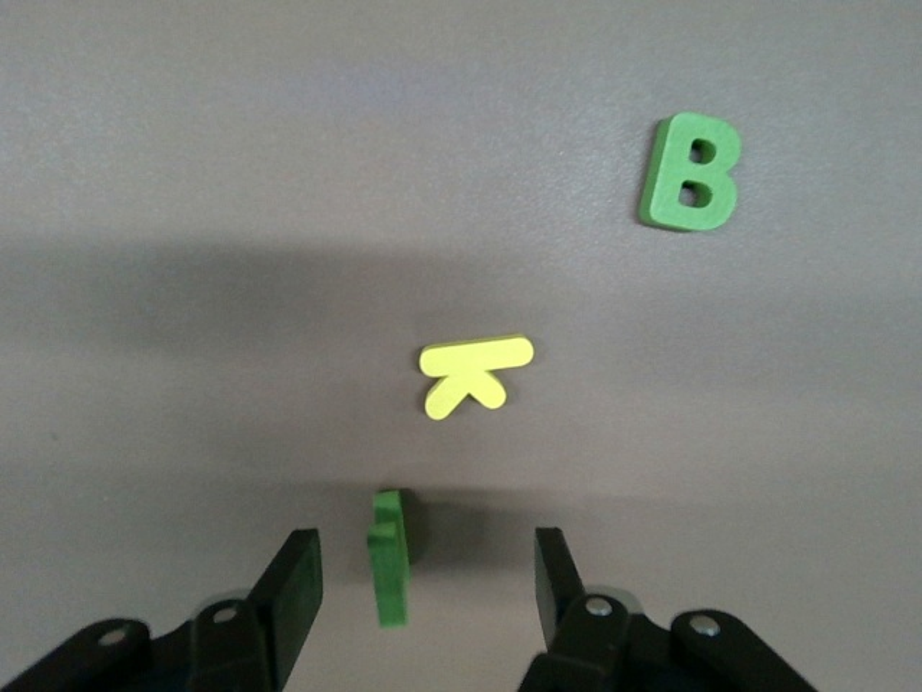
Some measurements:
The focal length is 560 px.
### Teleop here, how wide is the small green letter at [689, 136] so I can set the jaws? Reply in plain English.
The real width of the small green letter at [689, 136] is roughly 2.4 centimetres.

